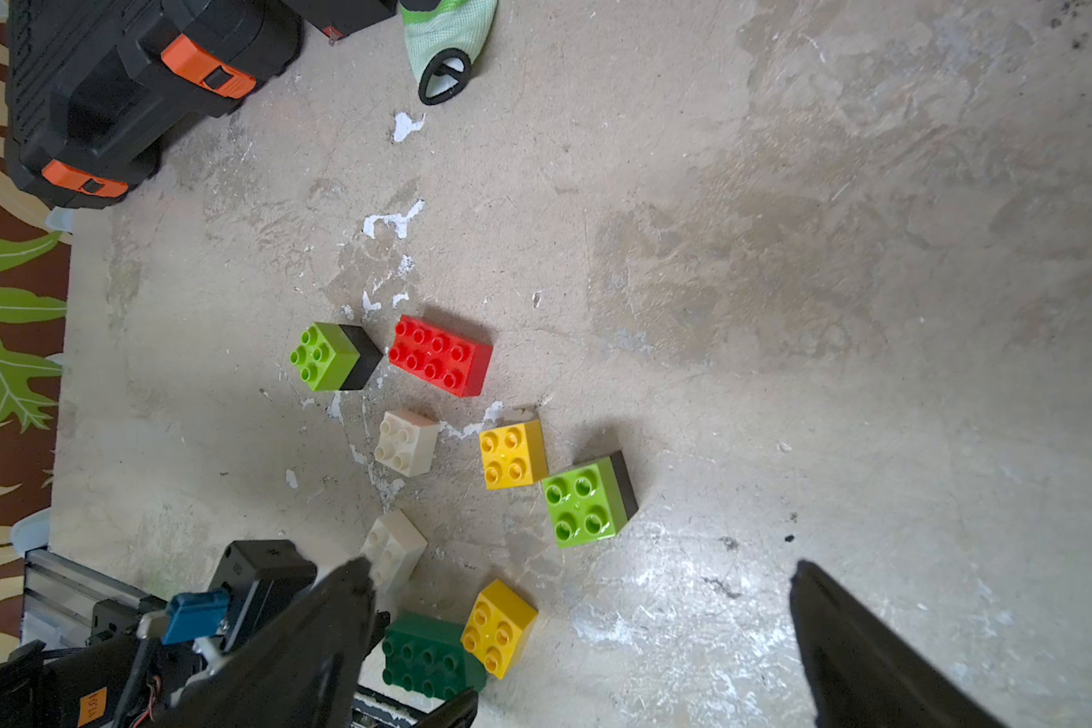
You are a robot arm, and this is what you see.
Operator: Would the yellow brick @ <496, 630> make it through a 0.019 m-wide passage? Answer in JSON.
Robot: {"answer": false}
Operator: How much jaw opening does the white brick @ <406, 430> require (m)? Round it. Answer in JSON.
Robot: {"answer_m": 0.04}
